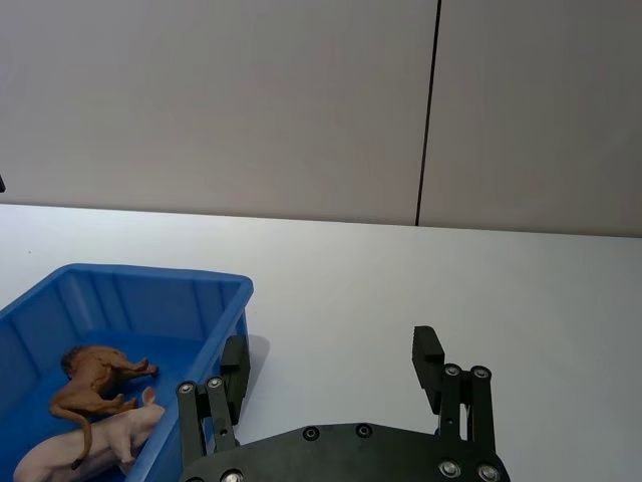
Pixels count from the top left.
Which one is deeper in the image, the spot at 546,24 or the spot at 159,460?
spot at 546,24
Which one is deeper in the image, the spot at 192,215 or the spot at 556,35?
spot at 192,215
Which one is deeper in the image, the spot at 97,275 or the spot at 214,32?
spot at 214,32
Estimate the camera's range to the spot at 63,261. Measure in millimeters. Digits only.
494
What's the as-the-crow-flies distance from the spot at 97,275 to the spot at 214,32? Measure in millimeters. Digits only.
330
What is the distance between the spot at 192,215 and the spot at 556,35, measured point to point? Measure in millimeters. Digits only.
522
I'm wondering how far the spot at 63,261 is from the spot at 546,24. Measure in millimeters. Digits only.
632
